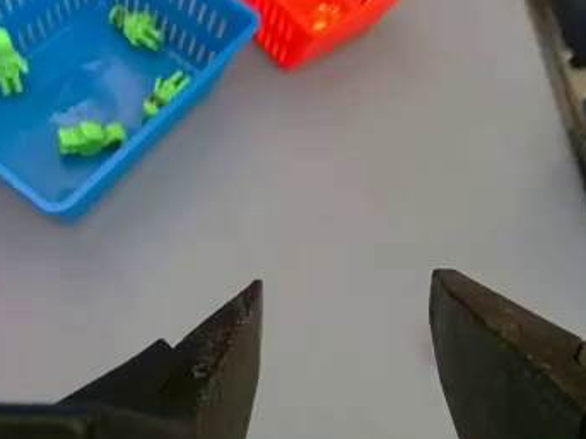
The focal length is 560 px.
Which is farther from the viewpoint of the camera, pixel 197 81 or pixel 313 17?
pixel 313 17

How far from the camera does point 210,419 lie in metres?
0.068

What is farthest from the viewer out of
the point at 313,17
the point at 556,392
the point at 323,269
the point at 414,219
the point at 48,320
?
the point at 313,17

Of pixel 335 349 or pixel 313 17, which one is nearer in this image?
pixel 335 349

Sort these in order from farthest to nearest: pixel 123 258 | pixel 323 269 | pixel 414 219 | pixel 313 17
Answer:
pixel 313 17
pixel 414 219
pixel 323 269
pixel 123 258

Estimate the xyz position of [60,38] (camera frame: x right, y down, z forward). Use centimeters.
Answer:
(-13.5, -10.5, 31.3)

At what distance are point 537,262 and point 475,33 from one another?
0.185 meters

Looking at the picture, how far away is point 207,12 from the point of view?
0.993ft

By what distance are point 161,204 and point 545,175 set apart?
0.266m

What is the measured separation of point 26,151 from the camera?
0.927ft

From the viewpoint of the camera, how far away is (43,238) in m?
0.272

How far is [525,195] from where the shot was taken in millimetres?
376

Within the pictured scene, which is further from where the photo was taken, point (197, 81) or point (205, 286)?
point (205, 286)

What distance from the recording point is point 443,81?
39.5 centimetres

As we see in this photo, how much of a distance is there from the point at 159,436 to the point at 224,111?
0.294 meters

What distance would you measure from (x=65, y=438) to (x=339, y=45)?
0.371m

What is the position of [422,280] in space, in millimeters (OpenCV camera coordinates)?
(76, 36, 327)

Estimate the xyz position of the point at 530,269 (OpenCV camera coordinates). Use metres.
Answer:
(0.151, 0.031, 0.354)

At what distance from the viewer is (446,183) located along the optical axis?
36.0 centimetres

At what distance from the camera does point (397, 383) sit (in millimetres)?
299

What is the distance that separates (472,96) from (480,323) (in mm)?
348

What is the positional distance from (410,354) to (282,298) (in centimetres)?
7.8

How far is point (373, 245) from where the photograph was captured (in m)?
0.327
